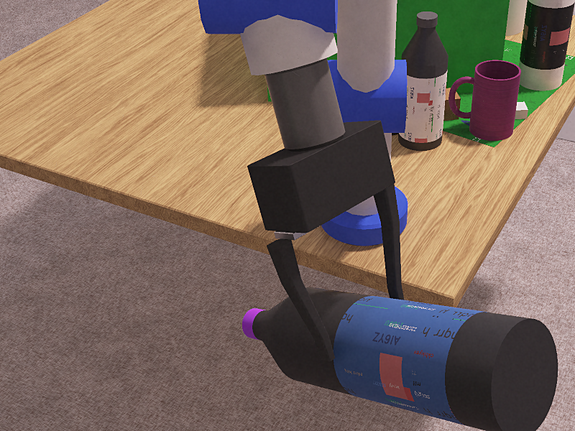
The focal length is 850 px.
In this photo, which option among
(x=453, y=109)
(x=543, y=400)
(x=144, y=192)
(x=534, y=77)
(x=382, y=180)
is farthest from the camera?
(x=534, y=77)

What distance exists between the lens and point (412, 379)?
64.6 cm

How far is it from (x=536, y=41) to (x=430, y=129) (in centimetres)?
27.8

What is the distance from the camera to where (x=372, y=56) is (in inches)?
39.18

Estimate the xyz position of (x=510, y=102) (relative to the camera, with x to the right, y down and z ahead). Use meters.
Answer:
(0.343, -0.174, 1.308)

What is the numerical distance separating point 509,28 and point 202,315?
1.007 meters

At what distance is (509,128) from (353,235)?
1.222 feet

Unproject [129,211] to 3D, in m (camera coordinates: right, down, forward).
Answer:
(-0.465, -0.012, 2.499)

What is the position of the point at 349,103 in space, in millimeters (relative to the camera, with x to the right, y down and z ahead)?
(75, -135, 1031)

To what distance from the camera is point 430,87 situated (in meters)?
1.264

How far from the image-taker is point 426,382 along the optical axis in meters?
0.636

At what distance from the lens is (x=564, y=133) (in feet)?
8.882

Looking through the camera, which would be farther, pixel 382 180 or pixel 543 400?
pixel 382 180

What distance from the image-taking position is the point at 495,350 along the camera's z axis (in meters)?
0.598

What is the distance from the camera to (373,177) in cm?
69.6

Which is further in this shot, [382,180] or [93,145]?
[93,145]

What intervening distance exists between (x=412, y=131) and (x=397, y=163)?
0.188ft

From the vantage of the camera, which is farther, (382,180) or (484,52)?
(484,52)

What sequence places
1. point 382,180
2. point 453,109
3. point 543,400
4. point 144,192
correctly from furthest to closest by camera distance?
point 453,109
point 144,192
point 382,180
point 543,400

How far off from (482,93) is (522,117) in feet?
0.406

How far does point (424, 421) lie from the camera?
182.3 centimetres

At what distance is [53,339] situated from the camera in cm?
207.5

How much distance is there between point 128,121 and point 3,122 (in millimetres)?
218
